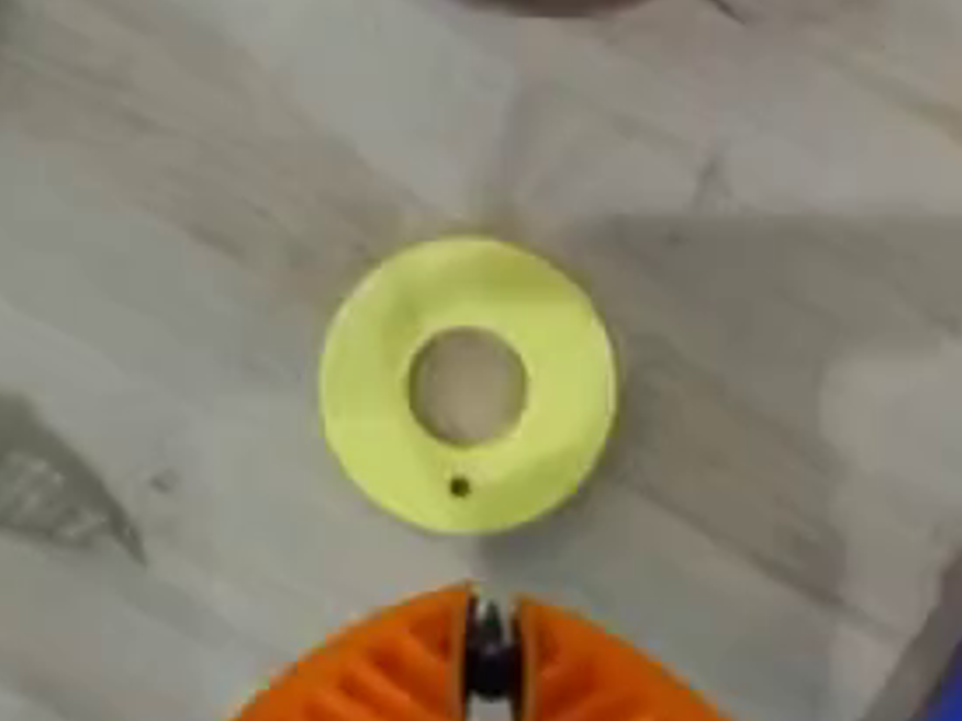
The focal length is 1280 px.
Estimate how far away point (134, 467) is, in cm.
40.7
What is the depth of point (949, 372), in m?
0.387
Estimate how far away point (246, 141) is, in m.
0.384
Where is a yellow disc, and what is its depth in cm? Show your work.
Pixel: (467, 379)
Opposite edges: (467, 239), (467, 533)
Span in the image = 533 - 239 = 294 px
Real span ≈ 8.7 cm
Depth = focal length × real span / span in the image = 1280 × 8.7 / 294 = 37.9 cm
